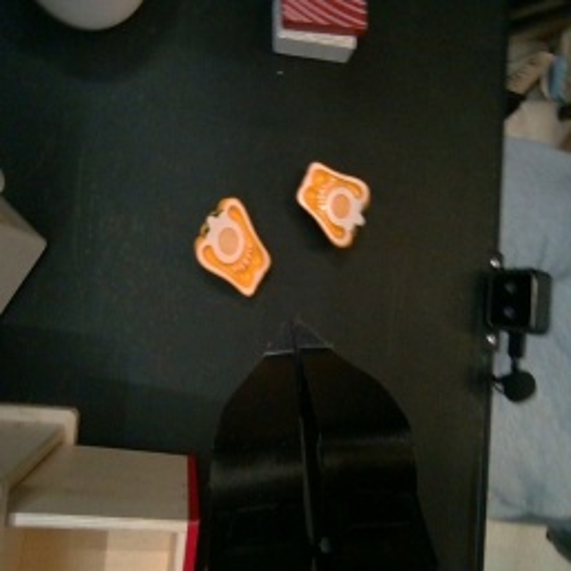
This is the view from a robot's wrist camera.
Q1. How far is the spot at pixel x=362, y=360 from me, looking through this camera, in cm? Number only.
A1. 32.9

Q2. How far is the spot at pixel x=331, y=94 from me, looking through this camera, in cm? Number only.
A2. 32.6

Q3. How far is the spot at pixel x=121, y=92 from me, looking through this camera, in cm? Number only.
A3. 28.8

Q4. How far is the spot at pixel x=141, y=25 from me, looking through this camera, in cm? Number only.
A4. 29.1

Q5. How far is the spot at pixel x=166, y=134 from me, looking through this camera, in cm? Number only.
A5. 29.6

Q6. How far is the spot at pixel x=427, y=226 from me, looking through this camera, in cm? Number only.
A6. 34.4

